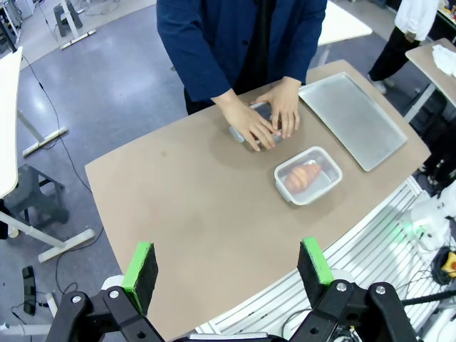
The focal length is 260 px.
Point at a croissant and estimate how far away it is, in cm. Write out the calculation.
Location: (303, 174)
Endpoints: (293, 167), (310, 184)
Apparent span = √((310 - 293)² + (184 - 167)²) = 24 px
Real span ≈ 7.2 cm
Distance = focal length · real span / apparent span = 260 · 7.2 / 24 = 78.0 cm
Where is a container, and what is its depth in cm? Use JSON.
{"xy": [330, 176], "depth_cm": 75.0}
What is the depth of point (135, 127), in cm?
191.7
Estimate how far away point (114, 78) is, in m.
2.162
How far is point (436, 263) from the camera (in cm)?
75.3
